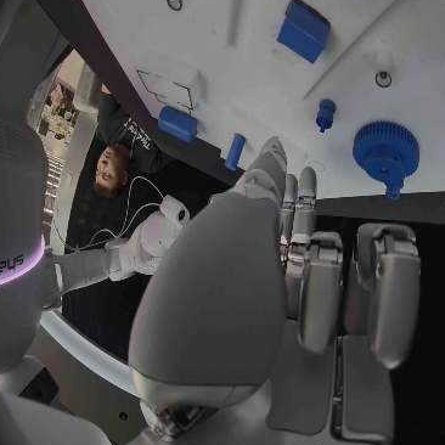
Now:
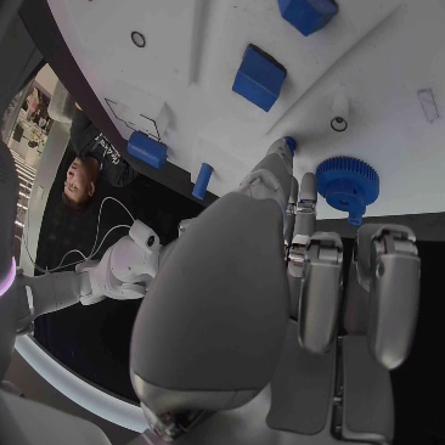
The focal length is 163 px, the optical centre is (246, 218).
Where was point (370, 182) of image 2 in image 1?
[411, 150]
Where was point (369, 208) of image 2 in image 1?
[406, 181]
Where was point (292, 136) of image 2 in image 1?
[331, 99]
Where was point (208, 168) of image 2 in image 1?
[241, 138]
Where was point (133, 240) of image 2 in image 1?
[163, 215]
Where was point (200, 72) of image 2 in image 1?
[237, 33]
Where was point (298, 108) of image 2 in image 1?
[339, 67]
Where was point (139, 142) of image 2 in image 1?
[169, 117]
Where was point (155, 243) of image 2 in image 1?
[185, 218]
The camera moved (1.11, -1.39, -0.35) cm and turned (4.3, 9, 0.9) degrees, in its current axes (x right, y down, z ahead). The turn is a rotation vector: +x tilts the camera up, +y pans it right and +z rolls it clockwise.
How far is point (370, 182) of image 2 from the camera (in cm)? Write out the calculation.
In image 1: (411, 150)
Lens distortion: too large to triangulate
Depth ~ 10.5 cm
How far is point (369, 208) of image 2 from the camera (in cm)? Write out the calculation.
In image 1: (406, 181)
Lens distortion: too large to triangulate
Depth ~ 15.5 cm
